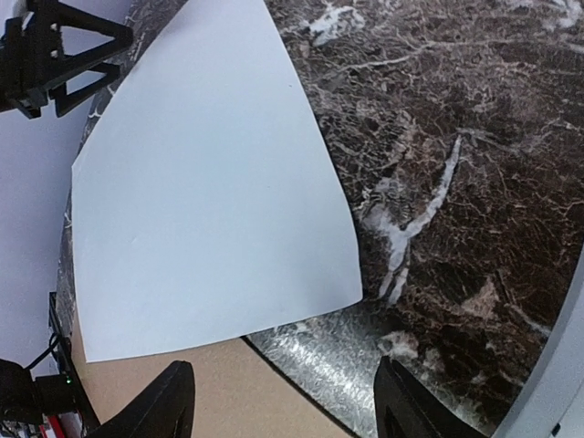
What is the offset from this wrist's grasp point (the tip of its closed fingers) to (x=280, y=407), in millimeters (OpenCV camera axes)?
(-2, 44, 46)

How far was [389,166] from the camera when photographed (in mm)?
121

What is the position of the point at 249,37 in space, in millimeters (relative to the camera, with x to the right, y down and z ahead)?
(-22, -118, 180)

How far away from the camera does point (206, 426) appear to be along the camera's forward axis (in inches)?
6.79

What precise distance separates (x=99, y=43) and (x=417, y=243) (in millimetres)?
511

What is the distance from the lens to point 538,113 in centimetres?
8.4

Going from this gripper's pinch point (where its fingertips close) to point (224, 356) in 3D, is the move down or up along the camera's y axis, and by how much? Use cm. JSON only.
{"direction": "down", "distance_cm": 2.7}

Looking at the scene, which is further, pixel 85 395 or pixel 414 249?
pixel 85 395

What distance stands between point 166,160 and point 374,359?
19.3 centimetres

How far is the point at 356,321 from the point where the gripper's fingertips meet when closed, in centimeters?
4.3

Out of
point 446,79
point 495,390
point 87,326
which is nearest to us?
point 495,390

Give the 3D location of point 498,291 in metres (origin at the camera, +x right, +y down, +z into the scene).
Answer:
(0.076, 0.025, 0.091)

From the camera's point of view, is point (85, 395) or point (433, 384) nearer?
point (433, 384)

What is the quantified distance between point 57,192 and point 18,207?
3.00 inches

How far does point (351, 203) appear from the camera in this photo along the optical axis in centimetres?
13.0

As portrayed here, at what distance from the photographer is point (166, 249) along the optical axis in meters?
0.21

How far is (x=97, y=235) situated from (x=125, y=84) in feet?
0.57

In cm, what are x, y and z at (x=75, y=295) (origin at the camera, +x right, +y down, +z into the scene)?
(-29.1, 10.6, 36.2)

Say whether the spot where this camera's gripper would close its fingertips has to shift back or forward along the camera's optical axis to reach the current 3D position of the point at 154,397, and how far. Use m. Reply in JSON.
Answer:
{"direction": "back", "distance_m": 0.025}

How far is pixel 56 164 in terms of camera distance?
1.334ft

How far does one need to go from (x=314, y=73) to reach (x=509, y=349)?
0.15m

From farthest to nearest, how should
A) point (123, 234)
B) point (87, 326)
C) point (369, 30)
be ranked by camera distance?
point (87, 326)
point (123, 234)
point (369, 30)

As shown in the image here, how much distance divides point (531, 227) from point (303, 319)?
0.337 ft

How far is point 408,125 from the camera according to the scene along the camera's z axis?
4.58 inches

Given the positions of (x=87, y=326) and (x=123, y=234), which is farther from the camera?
(x=87, y=326)

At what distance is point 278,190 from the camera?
152 mm

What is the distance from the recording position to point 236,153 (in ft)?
0.57
